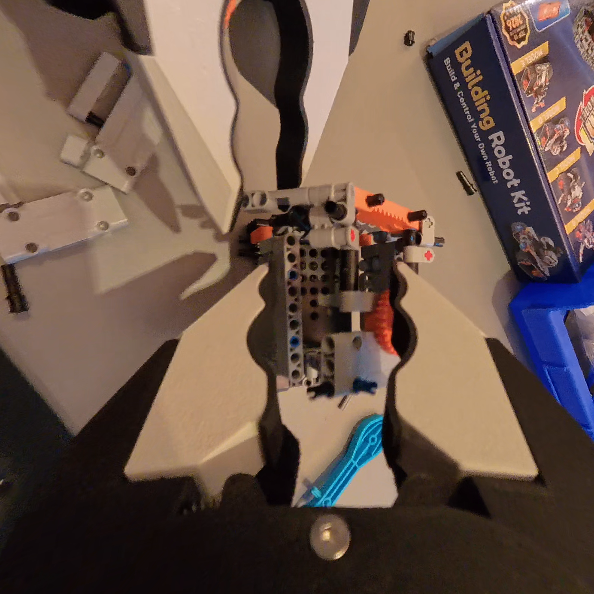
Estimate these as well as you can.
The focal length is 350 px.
Please compute the straight-line distance between the spot at (483, 157) and the printed kit box @ (568, 109). In centimetres, please. Answer: 7.1 centimeters
Estimate how far from the lens the spot at (495, 263) is. In centimetres, please. Answer: 31.5 centimeters
Camera distance of the printed kit box @ (568, 109) (centimetres)? Answer: 25.7 centimeters
depth from camera for the spot at (483, 157)
In centimetres, please. Answer: 28.1 centimeters
If I'm looking through this camera, how far away is the spot at (149, 238) (centimetres)? Answer: 21.1 centimeters
